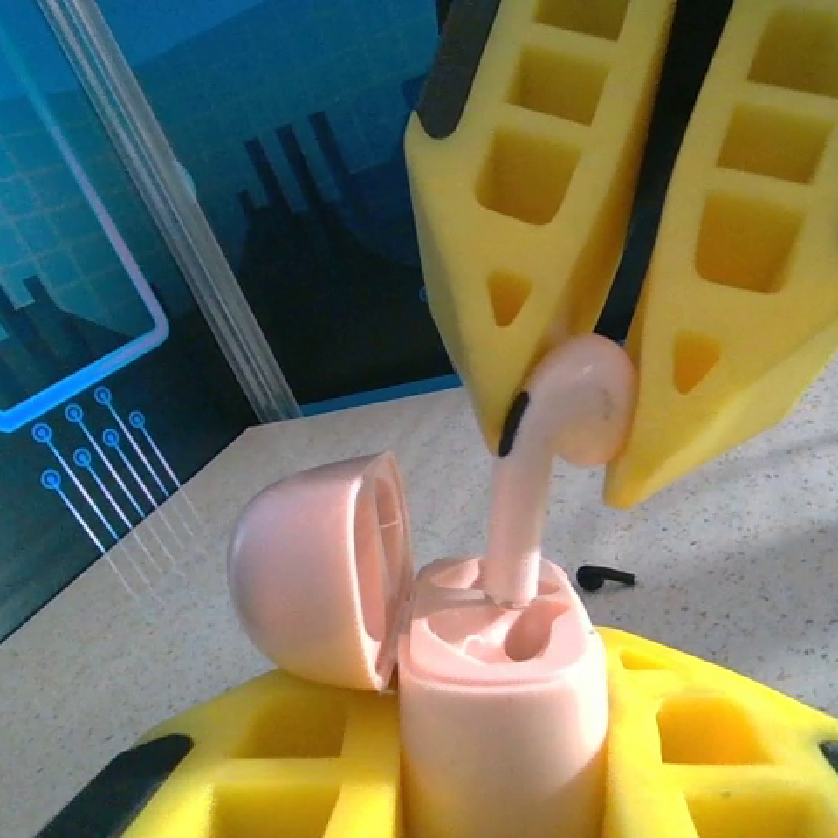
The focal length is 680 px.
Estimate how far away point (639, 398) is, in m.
0.072
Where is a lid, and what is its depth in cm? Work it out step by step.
Position in the image: (322, 554)
Opposite edges: (320, 467), (320, 681)
Apparent size = 681 - 467 = 214 px
Real size: about 2.2 cm
Depth = focal length * real size / apparent size = 680 * 2.2 / 214 = 7.0 cm
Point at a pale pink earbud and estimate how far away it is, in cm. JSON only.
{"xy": [573, 411], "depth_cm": 7.3}
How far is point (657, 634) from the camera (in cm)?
33.0
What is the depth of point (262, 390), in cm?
84.4
